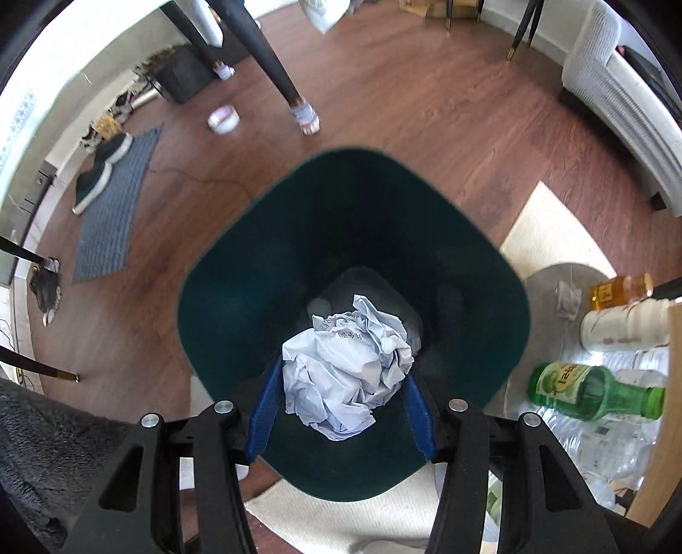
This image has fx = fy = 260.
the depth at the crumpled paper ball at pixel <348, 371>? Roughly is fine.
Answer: The estimated depth of the crumpled paper ball at pixel <348, 371> from the camera is 9 cm.
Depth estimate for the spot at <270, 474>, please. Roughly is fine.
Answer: The spot at <270, 474> has a depth from the camera of 40 cm.
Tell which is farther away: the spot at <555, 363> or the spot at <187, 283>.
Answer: Seen from the camera, of the spot at <555, 363> and the spot at <187, 283> the further one is the spot at <555, 363>.
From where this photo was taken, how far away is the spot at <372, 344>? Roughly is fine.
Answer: The spot at <372, 344> lies at roughly 10 cm from the camera.
